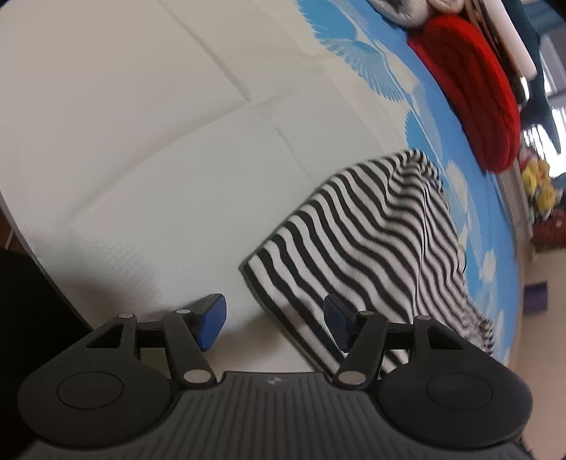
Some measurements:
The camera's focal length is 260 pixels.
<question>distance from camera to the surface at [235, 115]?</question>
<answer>Approximately 204 millimetres.</answer>
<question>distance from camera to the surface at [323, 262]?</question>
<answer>Approximately 197 millimetres.</answer>
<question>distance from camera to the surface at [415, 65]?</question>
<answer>Approximately 525 millimetres.</answer>
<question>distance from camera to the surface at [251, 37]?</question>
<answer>Approximately 229 millimetres.</answer>
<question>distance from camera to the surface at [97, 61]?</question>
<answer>Approximately 141 millimetres.</answer>
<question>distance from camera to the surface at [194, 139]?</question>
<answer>Approximately 182 millimetres.</answer>
